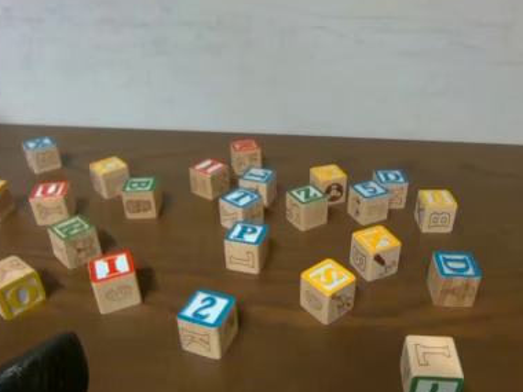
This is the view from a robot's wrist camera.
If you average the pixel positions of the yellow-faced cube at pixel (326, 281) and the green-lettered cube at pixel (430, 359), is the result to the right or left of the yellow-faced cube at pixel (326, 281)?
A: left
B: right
B: right
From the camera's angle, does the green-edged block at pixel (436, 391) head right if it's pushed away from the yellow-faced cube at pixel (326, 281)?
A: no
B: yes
B: yes
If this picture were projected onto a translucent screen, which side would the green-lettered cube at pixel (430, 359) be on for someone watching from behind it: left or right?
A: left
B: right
A: left
